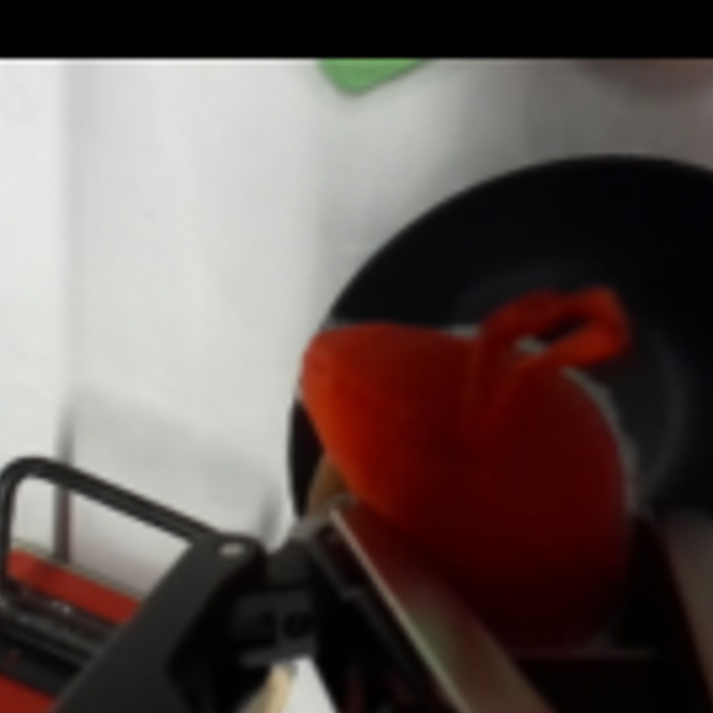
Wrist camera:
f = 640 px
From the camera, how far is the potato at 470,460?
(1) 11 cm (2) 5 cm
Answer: 1
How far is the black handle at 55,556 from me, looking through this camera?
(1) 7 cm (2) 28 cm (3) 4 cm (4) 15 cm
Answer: 2
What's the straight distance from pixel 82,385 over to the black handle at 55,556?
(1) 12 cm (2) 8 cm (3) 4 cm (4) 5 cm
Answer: 2
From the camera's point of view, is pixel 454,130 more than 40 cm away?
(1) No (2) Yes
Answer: 1
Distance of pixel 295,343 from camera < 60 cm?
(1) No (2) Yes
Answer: 2
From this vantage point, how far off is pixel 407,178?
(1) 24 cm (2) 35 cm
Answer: 1
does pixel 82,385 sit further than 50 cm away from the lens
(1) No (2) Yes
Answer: 1
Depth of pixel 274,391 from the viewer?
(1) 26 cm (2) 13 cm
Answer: 1
